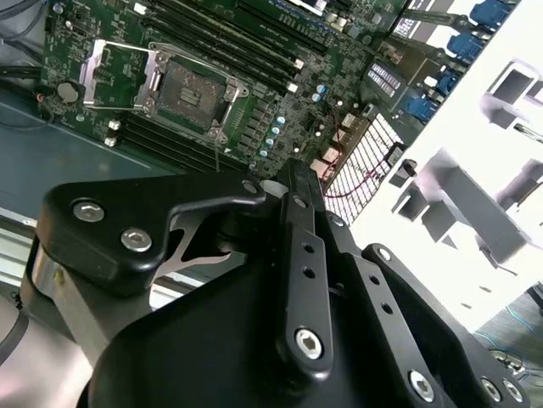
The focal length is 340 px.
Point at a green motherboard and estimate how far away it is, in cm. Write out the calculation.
Pixel: (249, 81)
Opposite edges: (41, 88), (359, 88)
Apparent size = 359 - 41 = 318 px
True size ≈ 32.0 cm
Depth = focal length · true size / apparent size = 340 · 32.0 / 318 = 34.2 cm
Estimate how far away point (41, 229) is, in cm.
7.2
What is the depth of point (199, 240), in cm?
10.8
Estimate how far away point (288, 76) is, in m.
0.321
